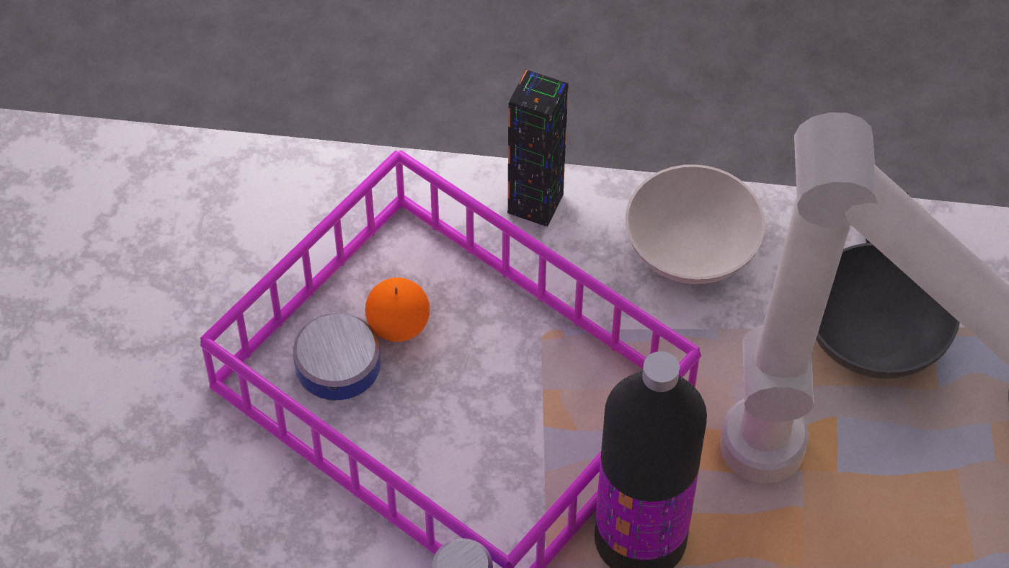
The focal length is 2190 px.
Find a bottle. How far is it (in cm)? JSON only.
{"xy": [649, 466], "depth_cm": 187.0}
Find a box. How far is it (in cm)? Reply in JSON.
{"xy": [536, 147], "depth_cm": 216.5}
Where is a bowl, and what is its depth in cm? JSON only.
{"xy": [882, 318], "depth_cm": 220.6}
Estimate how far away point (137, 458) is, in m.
2.121
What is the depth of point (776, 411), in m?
2.002
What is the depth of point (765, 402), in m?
1.989
